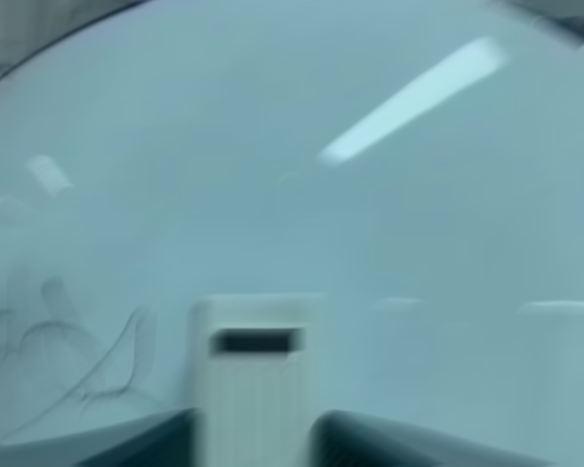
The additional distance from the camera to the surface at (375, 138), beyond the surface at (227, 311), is 6.7 cm.
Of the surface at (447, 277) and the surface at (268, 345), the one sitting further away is the surface at (447, 277).
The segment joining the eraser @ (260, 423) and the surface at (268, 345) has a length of 3.0 cm.
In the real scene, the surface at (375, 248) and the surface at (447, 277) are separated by 4.2 cm, point to point.
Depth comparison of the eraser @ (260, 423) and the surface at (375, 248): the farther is the surface at (375, 248).
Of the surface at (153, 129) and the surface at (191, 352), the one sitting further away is the surface at (153, 129).
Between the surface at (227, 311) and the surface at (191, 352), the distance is 5.5 cm.
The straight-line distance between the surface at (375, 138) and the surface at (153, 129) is 16.3 cm.
